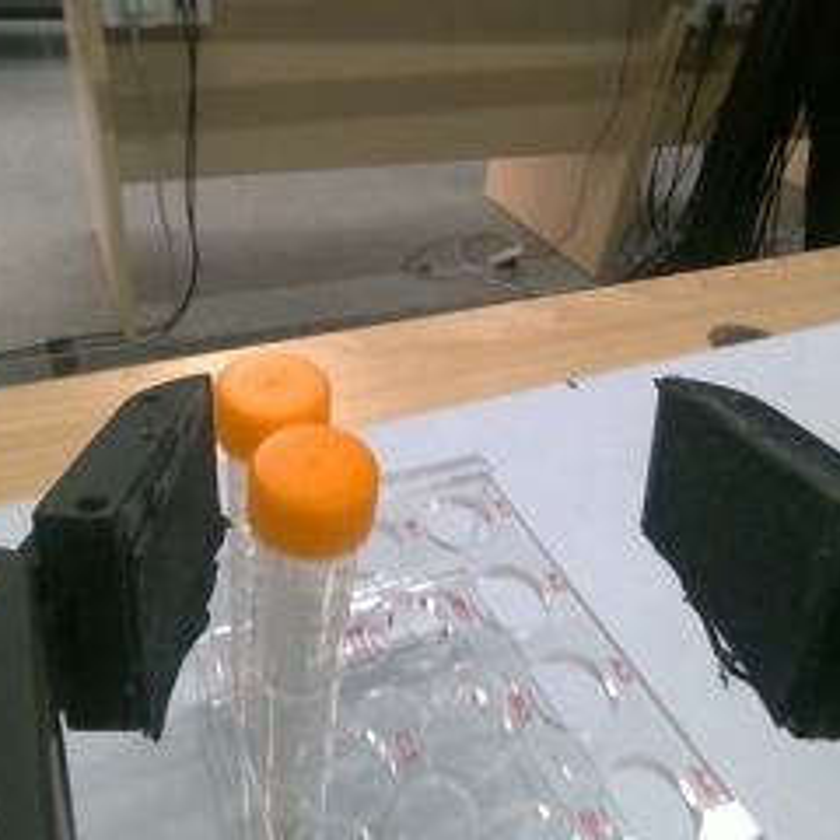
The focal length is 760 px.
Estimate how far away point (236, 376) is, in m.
0.136
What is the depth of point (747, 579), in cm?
8.9
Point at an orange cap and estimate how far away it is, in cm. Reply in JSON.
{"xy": [313, 470], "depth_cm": 11.7}
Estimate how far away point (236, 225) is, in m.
2.032
